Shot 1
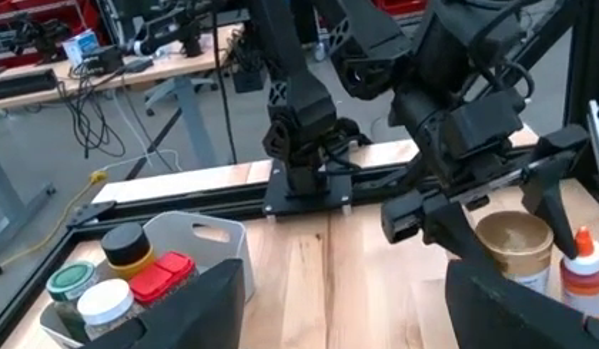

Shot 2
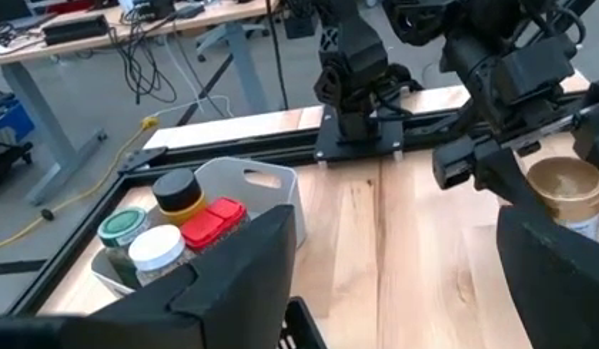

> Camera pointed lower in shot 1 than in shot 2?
no
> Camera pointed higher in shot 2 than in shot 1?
no
